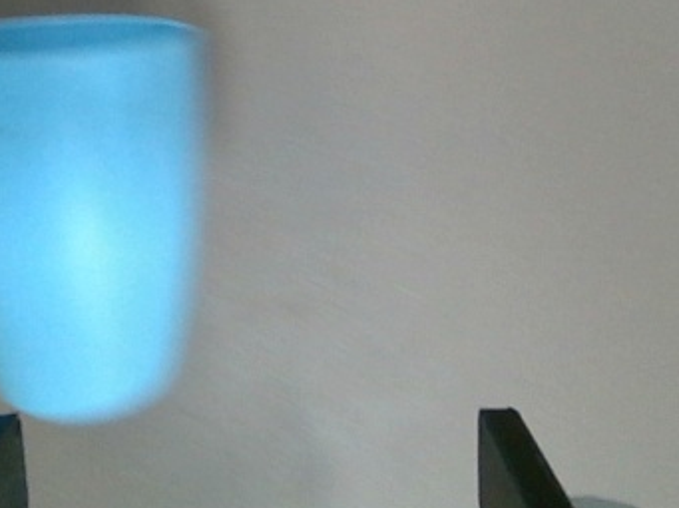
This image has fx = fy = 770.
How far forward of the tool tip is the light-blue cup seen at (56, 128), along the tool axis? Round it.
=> approximately 4 centimeters
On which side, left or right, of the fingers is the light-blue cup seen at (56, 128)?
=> left
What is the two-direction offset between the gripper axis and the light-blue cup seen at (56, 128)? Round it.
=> left: 5 centimeters / up: 6 centimeters
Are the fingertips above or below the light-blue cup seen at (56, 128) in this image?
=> below
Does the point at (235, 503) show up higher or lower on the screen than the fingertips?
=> lower
